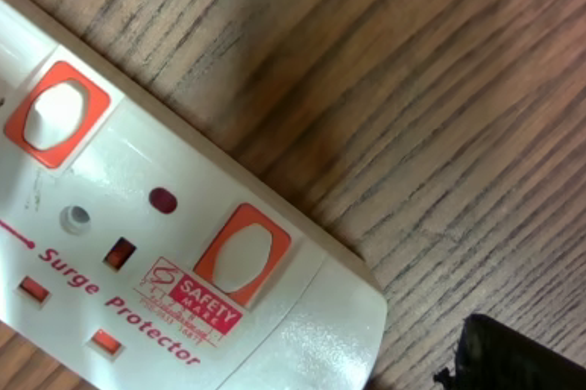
distance left right from fingers to the white power strip at pixel x=138, y=257? I need it in centimetres. -> left 1.9
For the orange-rimmed switch at pixel x=246, y=251, give the up-or-down offset from the gripper's boresight in the wrist image. I need it in centimetres. -> up 0.2
Would moving the gripper 1.1 centimeters in its pointing direction leave it still before the orange-rimmed switch at pixel x=246, y=251? True or false? -> true
How far forward along the gripper's axis does the white power strip at pixel x=138, y=257 sit relative to the gripper's fingertips? I need it in centimetres. Number only. -> 2.5
